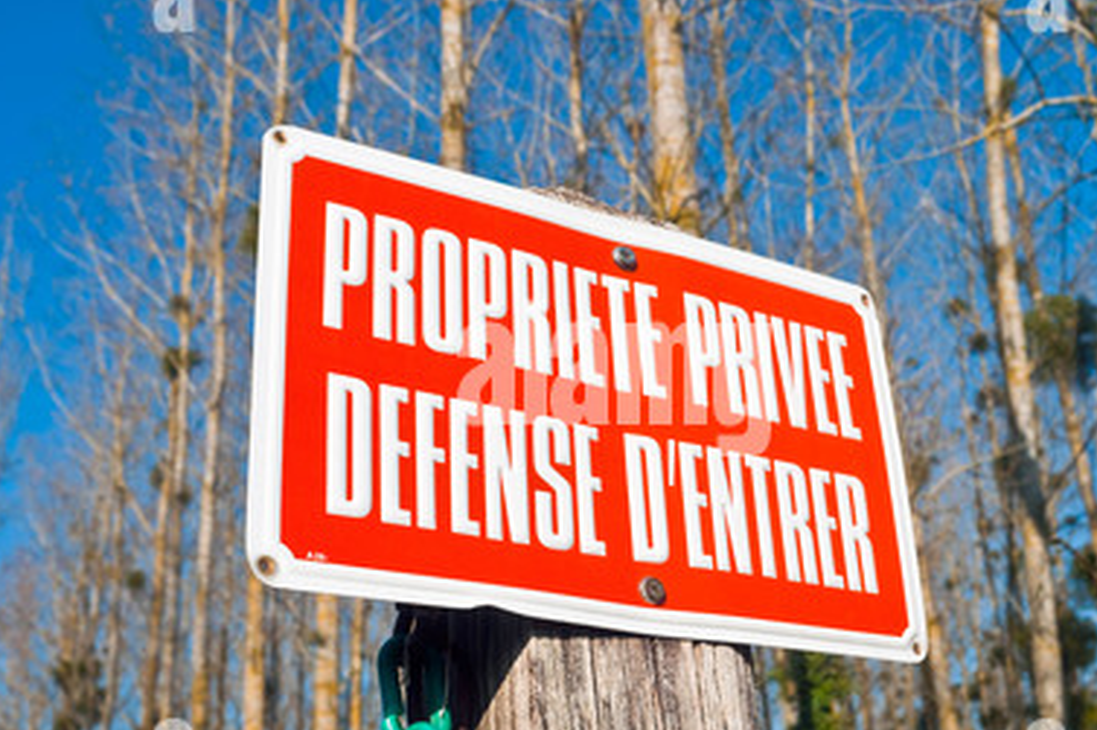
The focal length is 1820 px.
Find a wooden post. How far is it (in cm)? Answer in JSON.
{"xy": [603, 716], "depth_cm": 76.5}
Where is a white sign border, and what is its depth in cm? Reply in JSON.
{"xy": [513, 597], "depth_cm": 76.4}
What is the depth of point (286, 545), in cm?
73.3
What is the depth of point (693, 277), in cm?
90.8
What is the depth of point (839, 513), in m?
0.898
